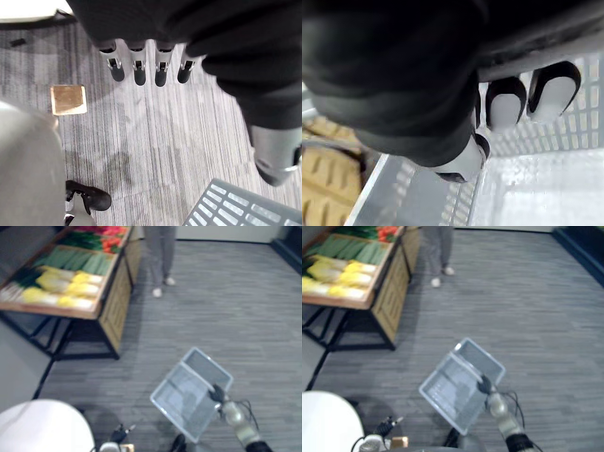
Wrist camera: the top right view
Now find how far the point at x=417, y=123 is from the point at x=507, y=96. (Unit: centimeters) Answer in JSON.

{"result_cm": 4.5}

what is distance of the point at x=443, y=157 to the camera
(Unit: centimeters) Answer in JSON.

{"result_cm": 8.1}

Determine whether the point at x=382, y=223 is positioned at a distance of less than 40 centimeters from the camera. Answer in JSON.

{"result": true}

